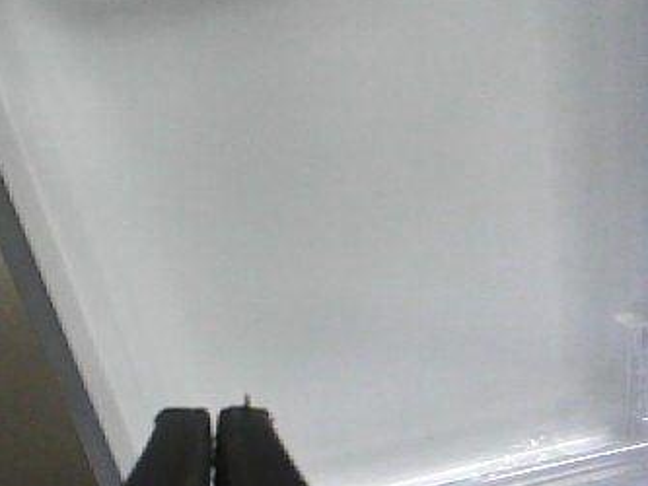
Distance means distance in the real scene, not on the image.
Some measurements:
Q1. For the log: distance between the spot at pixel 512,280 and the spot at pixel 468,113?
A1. about 10.2 cm

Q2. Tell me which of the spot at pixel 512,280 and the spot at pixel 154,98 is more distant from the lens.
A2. the spot at pixel 512,280

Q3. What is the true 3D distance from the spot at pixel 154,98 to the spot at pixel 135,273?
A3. about 8.7 cm

